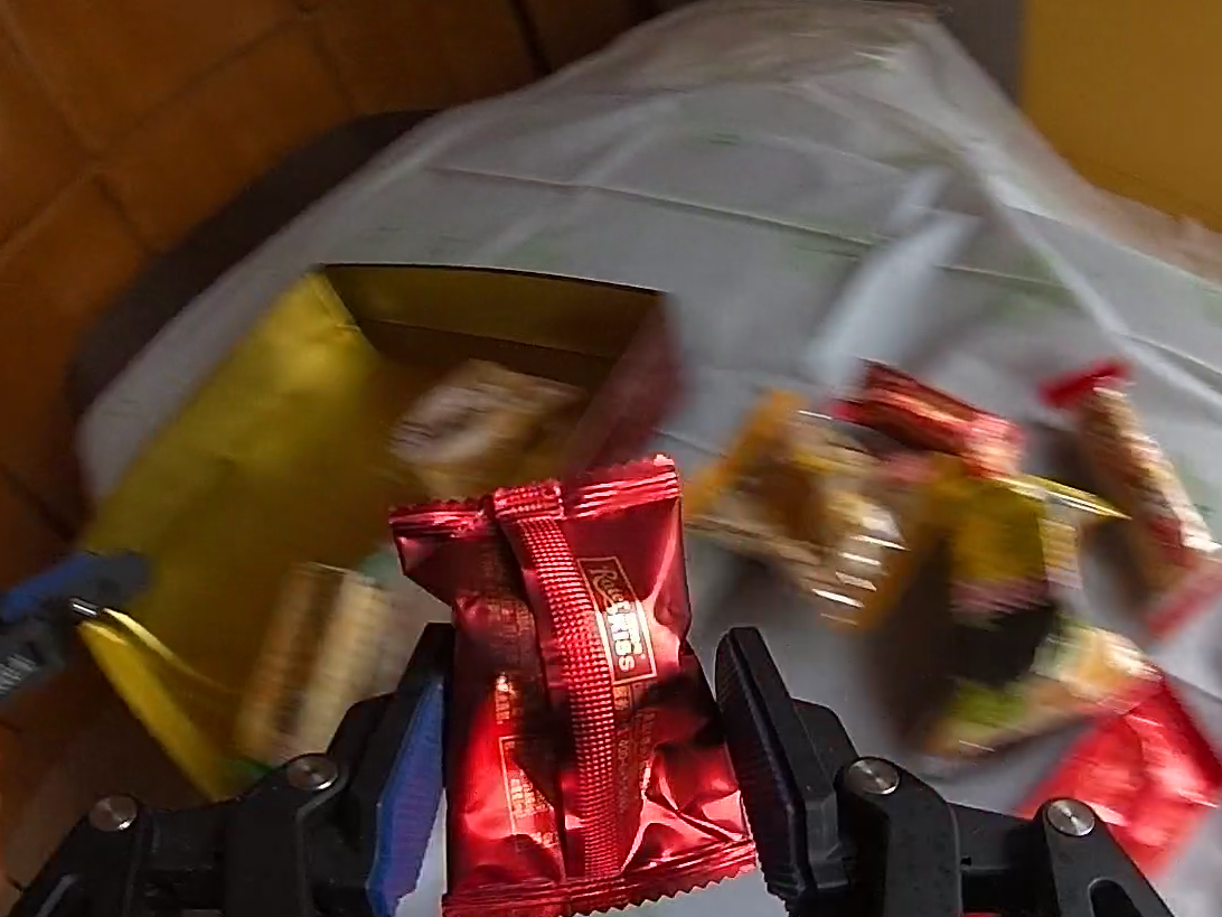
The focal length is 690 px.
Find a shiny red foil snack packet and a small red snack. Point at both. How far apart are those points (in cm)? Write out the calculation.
Shiny red foil snack packet: at (591, 784), depth ≈ 9.8 cm
Small red snack: at (895, 404), depth ≈ 26.1 cm
Offset across the image ≈ 14.5 cm
Depth offset = 26.1 − 9.8 = 16.3 cm
Straight-line distance = √(offset across the image² + depth offset²) = √(14.5² + 16.3²) = 21.8 cm
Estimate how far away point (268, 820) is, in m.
0.066
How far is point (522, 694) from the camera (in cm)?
10.3
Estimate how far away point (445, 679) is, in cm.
10.4
